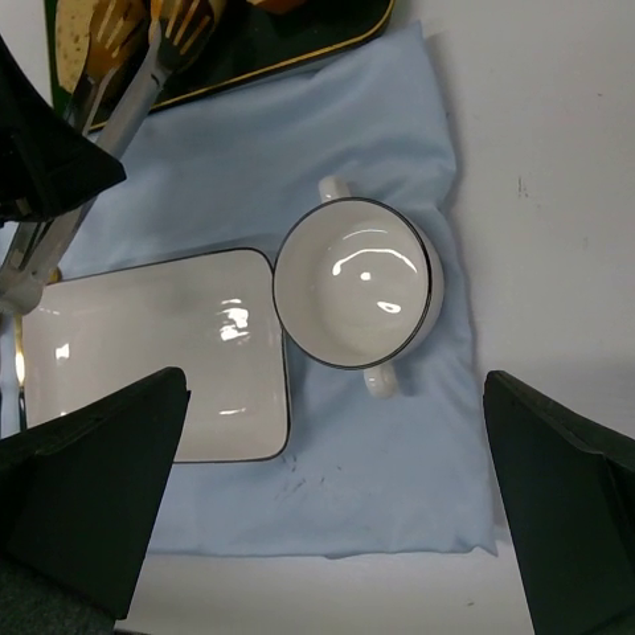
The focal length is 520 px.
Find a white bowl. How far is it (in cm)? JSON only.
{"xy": [355, 282], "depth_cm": 36.4}
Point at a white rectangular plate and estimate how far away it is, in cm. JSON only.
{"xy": [143, 351], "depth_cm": 41.9}
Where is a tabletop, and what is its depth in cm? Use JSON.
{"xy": [606, 199], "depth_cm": 32.4}
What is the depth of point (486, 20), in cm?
35.1
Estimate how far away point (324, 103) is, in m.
0.369
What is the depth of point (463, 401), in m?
0.340
